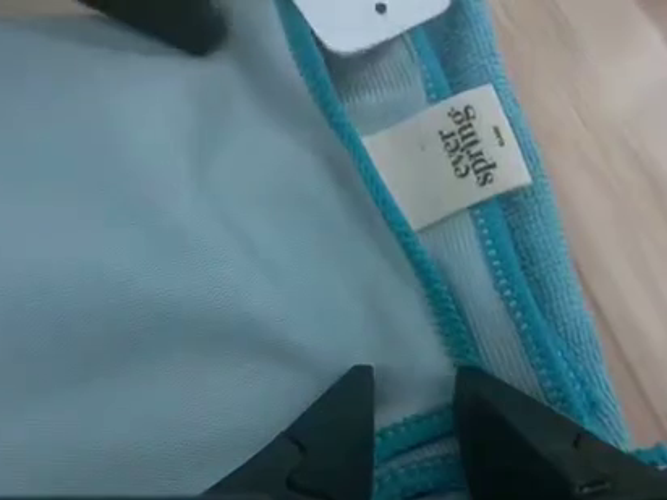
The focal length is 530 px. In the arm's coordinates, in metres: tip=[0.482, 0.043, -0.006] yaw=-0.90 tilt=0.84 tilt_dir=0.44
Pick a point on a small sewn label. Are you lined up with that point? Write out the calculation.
Small sewn label: pixel (455, 156)
Where the gripper would land if lowered vertically: (413, 385)
Gap right in the picture ≈ 0.007 m
Gap up in the picture ≈ 0.053 m
Picture right, in the arm's axes = (cos(yaw), sin(yaw)) = (cos(-0.90), sin(-0.90)) = (0.622, -0.783)
Picture up, in the arm's axes = (-sin(yaw), cos(yaw)) = (0.783, 0.622)
Move = gap right × picture right + gap up × picture up = 0.007 × (0.622, -0.783) + 0.053 × (0.783, 0.622) = (0.046, 0.027) m
Goal = tip + move = (0.482, 0.043) + (0.046, 0.027) = (0.528, 0.070) m
Length of the move = √(0.046² + 0.027²) = 0.053 m
Lined up (within 0.02 m)? 0.053 ≥ 0.02, so no
